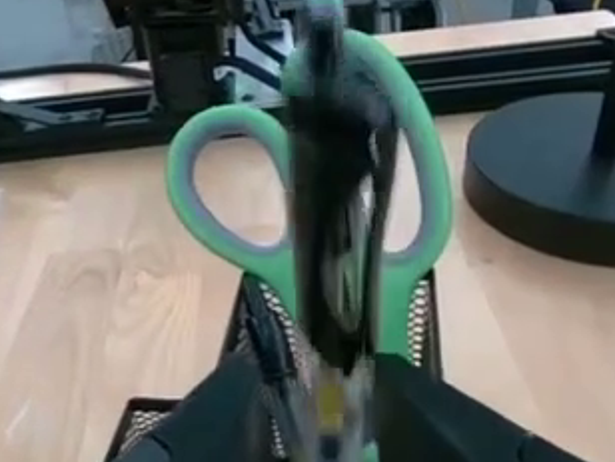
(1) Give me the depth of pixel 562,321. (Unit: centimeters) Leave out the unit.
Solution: 30.4
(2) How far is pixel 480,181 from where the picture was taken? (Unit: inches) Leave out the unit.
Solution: 14.5
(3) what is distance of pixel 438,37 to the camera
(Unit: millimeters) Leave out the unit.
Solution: 611
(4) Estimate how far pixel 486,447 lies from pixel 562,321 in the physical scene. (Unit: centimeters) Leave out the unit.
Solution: 25.2
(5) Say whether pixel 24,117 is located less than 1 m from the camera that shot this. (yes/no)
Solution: Yes.
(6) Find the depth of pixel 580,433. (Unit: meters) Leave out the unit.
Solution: 0.253
